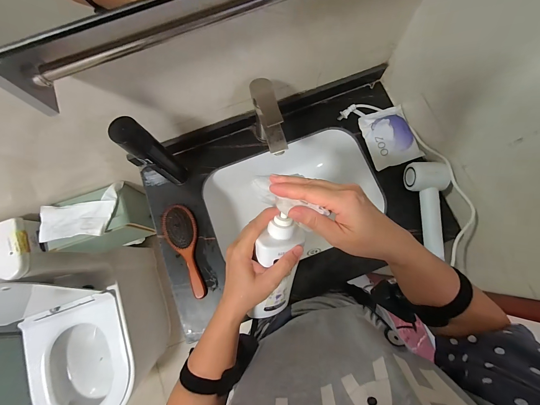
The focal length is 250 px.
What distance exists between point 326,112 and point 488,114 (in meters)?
0.339

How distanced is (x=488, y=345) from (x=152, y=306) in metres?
1.276

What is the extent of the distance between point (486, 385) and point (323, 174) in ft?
1.846

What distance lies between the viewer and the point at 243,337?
40.8cm

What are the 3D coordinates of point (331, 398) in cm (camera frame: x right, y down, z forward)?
(6.5, 20.6, 25.9)

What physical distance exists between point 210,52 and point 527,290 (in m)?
0.764

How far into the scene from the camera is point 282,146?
20.22 inches

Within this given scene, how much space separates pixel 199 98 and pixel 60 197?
1.837ft

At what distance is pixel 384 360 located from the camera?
0.868ft

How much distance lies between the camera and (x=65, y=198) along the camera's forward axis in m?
0.735

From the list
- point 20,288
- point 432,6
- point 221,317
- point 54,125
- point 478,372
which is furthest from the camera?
point 20,288

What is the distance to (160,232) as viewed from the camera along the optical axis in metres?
0.612

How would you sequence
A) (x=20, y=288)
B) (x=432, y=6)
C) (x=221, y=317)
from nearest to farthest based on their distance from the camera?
(x=221, y=317), (x=432, y=6), (x=20, y=288)

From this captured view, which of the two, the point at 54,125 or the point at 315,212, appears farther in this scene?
the point at 54,125

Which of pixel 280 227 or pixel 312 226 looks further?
pixel 280 227

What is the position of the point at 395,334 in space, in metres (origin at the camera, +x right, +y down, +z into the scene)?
(0.209, 0.221, 0.413)

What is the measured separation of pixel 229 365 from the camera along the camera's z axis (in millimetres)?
339

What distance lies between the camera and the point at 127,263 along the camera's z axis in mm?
1072

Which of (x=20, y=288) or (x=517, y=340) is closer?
(x=517, y=340)

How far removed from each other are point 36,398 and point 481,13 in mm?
1580

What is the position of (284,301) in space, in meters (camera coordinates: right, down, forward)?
(0.024, 0.159, 0.397)

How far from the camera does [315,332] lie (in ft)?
1.287

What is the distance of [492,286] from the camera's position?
1.853 ft
